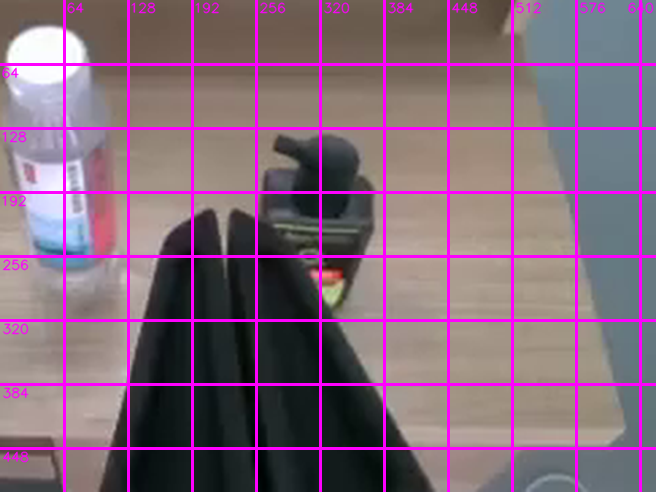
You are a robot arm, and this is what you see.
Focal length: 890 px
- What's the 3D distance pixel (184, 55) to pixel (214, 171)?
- about 4.4in
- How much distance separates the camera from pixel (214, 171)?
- about 25.5in
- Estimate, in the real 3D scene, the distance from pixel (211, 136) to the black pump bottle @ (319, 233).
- about 6.9in
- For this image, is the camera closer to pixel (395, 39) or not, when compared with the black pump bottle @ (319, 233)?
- no
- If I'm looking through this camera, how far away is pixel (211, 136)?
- about 26.0in
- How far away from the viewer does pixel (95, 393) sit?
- about 21.2in
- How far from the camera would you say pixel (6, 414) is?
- about 20.4in
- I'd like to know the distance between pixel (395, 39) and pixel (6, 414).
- about 17.1in
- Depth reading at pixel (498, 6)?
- about 30.8in
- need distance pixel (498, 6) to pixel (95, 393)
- about 18.6in
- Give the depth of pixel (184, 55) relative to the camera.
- about 27.3in
